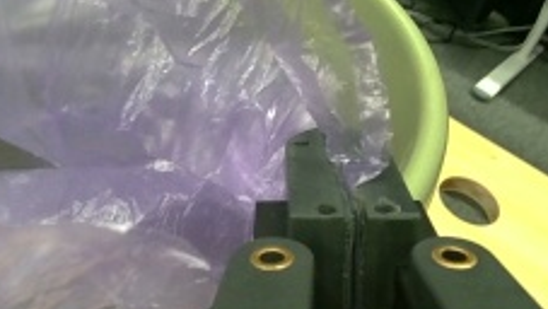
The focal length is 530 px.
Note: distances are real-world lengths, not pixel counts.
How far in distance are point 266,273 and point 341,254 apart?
0.017 meters

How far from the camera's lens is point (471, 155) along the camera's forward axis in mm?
448

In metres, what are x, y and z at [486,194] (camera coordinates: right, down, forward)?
(0.171, 0.032, 0.419)

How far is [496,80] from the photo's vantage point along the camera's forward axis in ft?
5.590

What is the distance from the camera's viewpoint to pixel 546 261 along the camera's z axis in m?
0.379

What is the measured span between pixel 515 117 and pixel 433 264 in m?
1.731

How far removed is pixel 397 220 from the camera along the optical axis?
0.256 feet

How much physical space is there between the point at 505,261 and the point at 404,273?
336 mm

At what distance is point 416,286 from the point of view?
0.070 meters

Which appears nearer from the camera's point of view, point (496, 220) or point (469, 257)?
point (469, 257)

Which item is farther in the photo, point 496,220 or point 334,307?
point 496,220

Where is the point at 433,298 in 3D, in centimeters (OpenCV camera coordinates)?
(2.0, 1.8, 6.5)

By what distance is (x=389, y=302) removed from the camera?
0.081 meters

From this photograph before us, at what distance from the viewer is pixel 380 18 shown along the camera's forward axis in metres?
0.187

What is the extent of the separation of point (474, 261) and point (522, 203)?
0.387m

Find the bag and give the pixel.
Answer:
(54, 47)

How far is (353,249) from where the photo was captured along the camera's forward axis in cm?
8.1

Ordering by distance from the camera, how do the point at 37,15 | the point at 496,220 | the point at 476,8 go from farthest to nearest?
the point at 476,8 > the point at 496,220 > the point at 37,15
